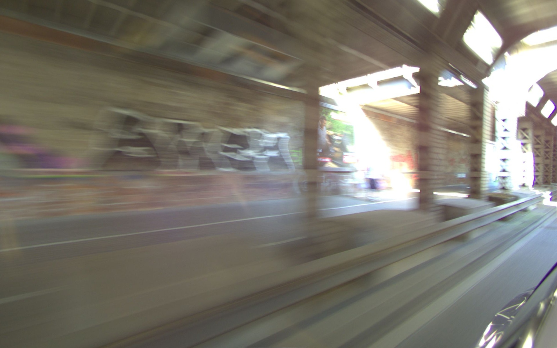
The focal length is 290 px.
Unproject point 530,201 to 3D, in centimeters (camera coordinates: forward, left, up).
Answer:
(950, -843, -100)

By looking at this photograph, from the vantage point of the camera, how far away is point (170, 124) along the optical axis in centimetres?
840

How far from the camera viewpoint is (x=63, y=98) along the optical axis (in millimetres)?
6753

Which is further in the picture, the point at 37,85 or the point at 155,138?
the point at 155,138

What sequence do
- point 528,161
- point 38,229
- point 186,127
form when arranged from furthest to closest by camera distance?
point 528,161
point 186,127
point 38,229

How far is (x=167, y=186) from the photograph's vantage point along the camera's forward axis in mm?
8215

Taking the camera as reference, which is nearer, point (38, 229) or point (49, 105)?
point (38, 229)

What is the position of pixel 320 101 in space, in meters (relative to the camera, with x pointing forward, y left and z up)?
(3.15, -0.50, 0.73)

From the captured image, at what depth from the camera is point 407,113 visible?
17.4 m

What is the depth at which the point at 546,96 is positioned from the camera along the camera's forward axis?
12089 mm

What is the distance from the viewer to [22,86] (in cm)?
627

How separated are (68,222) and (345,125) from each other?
36.8ft

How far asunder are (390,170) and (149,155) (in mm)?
13372

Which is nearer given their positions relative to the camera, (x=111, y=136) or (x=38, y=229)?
(x=38, y=229)

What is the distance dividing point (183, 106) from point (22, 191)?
4313 mm

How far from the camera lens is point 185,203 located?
8.56 meters

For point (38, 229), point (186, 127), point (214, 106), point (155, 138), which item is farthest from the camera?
point (214, 106)

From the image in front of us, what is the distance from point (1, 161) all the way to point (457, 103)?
1788 cm

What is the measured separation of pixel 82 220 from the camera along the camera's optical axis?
648 cm

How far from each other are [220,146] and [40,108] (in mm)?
4649

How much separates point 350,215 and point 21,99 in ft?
26.9

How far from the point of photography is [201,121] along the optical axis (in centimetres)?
903

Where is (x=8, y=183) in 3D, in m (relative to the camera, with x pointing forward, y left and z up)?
(6.07, 5.61, -0.26)
